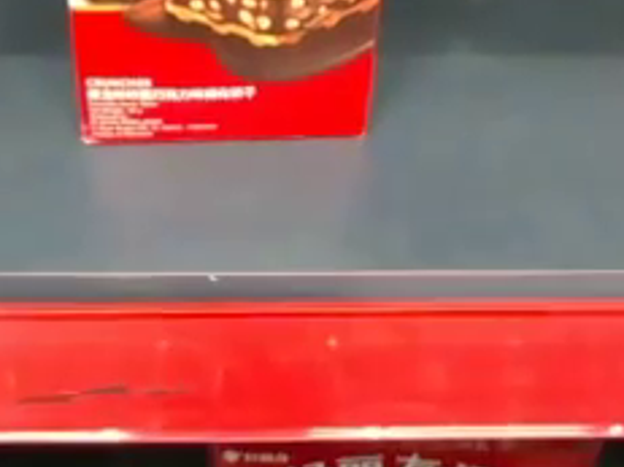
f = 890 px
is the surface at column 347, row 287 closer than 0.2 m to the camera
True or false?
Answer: false
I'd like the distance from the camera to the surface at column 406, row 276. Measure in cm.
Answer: It's roughly 25.4 cm from the lens.
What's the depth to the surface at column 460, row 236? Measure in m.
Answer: 0.269 m or so.
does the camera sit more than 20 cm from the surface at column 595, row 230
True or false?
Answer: true
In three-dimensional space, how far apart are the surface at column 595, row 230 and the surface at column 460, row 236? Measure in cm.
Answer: Close to 4.1 cm.
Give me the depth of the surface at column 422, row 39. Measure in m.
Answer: Close to 0.375 m.
